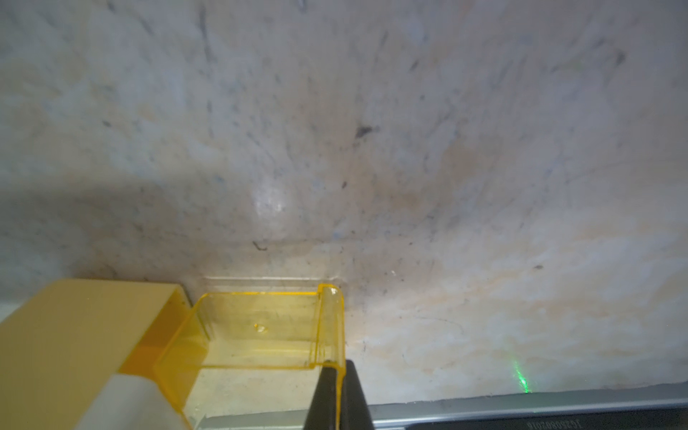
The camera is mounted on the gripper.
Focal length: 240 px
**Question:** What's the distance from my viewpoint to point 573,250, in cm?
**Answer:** About 8.2 cm from the camera.

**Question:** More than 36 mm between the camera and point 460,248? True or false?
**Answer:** true

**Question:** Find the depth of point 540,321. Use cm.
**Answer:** Maybe 10.6 cm.

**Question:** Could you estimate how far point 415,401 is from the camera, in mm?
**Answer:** Its depth is about 156 mm.

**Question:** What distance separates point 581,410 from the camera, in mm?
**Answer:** It's about 158 mm away.

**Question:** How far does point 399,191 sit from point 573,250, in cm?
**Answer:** It's about 6.6 cm.

